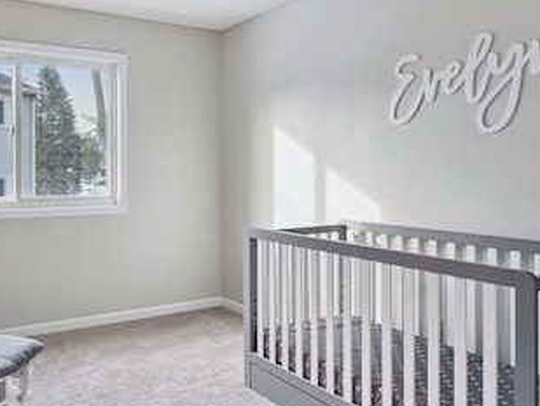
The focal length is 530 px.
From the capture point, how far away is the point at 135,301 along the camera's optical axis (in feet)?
13.4

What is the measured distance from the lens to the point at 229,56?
14.4ft

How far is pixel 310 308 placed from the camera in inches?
104

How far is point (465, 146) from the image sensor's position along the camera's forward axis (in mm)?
2855

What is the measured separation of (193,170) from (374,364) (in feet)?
7.70

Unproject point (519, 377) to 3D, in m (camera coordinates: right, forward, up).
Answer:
(0.73, 1.85, -0.53)

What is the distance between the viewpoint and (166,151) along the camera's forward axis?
4198 mm

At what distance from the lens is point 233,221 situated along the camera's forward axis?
444 centimetres

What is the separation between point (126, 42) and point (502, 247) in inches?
112

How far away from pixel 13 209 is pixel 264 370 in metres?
2.01

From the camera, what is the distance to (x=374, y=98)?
3.28m

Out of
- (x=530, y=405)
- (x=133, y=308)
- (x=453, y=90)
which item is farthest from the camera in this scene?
(x=133, y=308)

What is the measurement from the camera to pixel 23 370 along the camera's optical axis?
2453 millimetres

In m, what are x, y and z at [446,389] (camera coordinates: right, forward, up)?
(0.66, 2.30, -0.72)

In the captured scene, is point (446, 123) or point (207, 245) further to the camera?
point (207, 245)

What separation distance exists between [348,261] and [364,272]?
99 mm

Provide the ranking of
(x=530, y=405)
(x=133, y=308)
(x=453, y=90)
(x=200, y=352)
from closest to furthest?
(x=530, y=405) → (x=453, y=90) → (x=200, y=352) → (x=133, y=308)

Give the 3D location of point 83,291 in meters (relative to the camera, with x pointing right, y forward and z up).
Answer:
(-1.39, 3.79, -0.66)

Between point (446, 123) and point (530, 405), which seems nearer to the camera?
point (530, 405)

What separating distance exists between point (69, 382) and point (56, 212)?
4.23ft

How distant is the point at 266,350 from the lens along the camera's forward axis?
2.89 m

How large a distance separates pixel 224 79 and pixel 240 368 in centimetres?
237
